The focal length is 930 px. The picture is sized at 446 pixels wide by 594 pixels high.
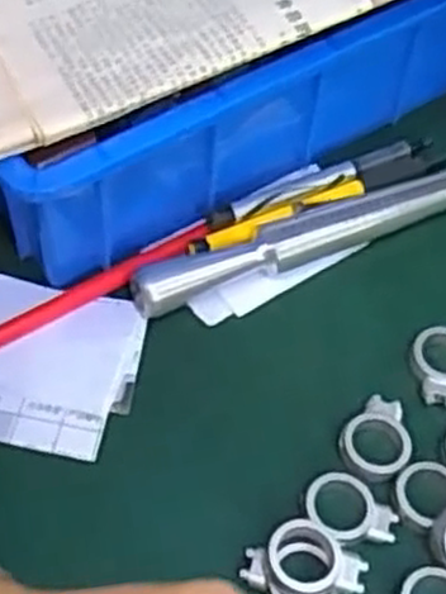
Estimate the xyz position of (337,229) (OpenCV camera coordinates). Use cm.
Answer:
(5.0, -3.0, 41.5)

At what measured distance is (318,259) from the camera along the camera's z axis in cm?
41.7

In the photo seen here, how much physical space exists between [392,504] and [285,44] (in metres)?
0.18

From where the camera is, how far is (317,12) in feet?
1.17

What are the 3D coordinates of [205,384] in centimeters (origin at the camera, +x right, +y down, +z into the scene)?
(-0.8, 3.6, 39.0)

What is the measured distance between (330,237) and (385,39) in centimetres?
8.8

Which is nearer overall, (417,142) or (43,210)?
(43,210)

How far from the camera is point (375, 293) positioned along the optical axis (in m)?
0.42

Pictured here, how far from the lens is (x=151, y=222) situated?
0.42 metres

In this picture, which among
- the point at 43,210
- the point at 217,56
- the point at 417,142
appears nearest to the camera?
the point at 217,56

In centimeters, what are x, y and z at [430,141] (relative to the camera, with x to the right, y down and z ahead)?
(10.1, -7.7, 46.2)

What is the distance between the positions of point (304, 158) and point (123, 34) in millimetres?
126

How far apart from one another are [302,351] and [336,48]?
0.13m

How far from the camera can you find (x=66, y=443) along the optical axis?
0.37m

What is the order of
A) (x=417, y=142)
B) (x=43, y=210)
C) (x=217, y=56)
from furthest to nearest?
(x=417, y=142) > (x=43, y=210) > (x=217, y=56)

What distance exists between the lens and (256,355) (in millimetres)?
399

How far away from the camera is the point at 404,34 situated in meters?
0.41

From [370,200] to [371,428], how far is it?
10.7 centimetres

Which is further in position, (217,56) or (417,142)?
(417,142)

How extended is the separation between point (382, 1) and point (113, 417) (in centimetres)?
19.6

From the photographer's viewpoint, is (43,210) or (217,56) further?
(43,210)

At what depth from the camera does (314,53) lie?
1.248ft

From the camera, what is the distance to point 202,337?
0.40 meters
